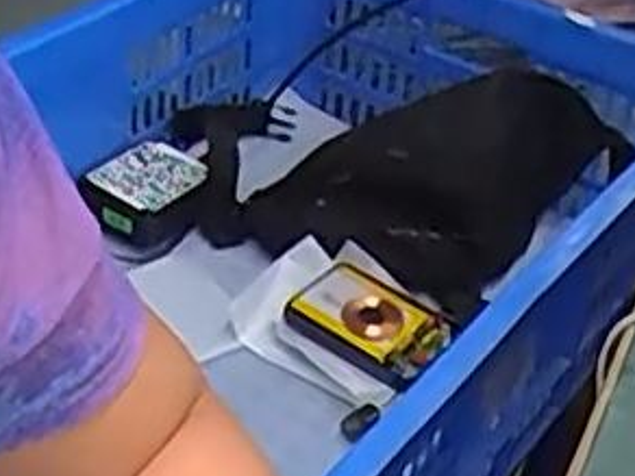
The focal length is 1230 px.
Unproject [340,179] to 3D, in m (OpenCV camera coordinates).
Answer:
(0.018, -0.046, 0.962)

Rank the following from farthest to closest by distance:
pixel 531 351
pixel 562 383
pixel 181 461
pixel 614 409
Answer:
1. pixel 562 383
2. pixel 531 351
3. pixel 614 409
4. pixel 181 461

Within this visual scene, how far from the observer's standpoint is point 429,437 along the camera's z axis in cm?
61.4

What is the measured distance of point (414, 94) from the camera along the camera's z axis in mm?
1007

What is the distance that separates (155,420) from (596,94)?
23.24 inches

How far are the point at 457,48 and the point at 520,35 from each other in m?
0.057

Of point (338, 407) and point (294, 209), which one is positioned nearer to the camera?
point (338, 407)

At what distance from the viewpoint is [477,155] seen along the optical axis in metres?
0.920

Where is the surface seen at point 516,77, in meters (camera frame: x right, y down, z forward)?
(0.146, -0.118, 0.897)

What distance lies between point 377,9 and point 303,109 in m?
0.110

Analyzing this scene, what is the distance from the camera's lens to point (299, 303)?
82.9 centimetres

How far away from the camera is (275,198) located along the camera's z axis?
930 mm

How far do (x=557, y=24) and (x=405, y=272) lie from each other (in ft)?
0.741

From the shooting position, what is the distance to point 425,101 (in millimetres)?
959

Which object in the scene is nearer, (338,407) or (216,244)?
(338,407)

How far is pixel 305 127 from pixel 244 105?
55 millimetres

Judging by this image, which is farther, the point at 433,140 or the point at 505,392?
the point at 433,140

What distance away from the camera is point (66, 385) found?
345 millimetres

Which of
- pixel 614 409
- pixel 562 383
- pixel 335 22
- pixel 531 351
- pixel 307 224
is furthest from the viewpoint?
pixel 335 22

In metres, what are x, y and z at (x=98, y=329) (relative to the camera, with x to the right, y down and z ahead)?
(-0.062, 0.026, 0.349)

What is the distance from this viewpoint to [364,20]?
997 millimetres

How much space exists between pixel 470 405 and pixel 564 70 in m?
0.352

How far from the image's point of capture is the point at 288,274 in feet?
2.853
